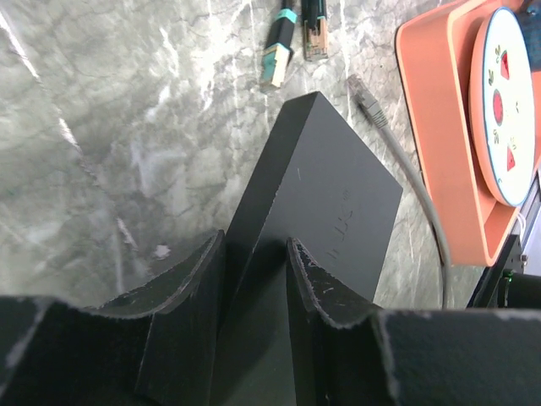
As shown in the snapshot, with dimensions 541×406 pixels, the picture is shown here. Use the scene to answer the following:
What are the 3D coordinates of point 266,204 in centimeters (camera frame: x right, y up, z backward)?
(-0.1, 0.0, -14.9)

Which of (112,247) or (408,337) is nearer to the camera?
(408,337)

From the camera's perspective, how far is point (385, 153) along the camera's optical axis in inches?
10.04

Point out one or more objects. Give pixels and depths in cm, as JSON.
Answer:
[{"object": "rigid switch", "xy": [330, 203], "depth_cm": 17.2}]

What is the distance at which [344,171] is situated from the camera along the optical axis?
0.18 m

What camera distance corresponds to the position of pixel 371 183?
0.20 meters

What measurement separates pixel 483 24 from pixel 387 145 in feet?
0.55

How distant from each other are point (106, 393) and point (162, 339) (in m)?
0.01

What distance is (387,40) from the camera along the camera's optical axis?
25.7 cm

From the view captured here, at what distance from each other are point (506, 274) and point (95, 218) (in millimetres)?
483

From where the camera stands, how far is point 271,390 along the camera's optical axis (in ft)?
0.49

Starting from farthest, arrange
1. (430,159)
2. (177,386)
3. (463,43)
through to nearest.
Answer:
1. (463,43)
2. (430,159)
3. (177,386)

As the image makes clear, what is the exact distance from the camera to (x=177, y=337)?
0.07 metres

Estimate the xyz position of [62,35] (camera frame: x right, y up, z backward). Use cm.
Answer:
(-7.3, 6.0, -11.5)

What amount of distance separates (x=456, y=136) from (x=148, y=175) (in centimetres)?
24.2

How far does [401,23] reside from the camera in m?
0.27

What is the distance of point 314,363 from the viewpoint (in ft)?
0.20

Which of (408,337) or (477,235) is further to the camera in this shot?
(477,235)
